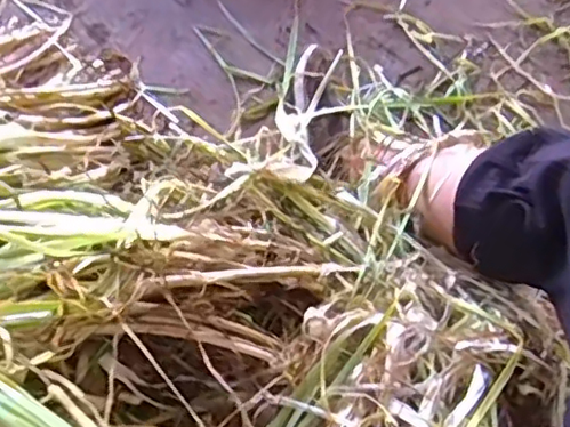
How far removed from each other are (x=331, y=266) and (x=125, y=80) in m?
0.316

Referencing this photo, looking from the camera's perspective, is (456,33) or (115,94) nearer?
(115,94)

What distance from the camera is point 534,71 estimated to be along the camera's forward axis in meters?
1.035

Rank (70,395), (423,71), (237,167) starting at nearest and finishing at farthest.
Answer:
(70,395), (237,167), (423,71)

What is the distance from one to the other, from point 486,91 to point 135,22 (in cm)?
53.7

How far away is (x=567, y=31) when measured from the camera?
1062mm

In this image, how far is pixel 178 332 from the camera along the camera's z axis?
577mm

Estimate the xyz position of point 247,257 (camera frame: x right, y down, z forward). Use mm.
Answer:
(-35, 44, 658)

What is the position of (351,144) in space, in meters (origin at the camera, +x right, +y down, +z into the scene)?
(0.081, -0.081, 0.824)

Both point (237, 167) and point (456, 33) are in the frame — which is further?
point (456, 33)

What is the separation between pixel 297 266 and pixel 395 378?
5.76 inches

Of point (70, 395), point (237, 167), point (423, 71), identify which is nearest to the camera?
point (70, 395)

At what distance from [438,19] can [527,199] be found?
57.5cm

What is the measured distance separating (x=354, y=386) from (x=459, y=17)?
0.732 m

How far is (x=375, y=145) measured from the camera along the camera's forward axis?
0.813m

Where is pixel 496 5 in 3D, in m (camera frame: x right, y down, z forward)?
(0.348, -0.338, 1.124)

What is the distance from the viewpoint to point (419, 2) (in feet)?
3.691

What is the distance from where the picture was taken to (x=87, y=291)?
0.518 meters

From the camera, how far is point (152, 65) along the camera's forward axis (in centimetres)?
102.8

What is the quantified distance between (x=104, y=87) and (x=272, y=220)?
9.31 inches

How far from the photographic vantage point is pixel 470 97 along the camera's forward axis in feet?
3.246

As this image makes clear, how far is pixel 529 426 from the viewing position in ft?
1.973
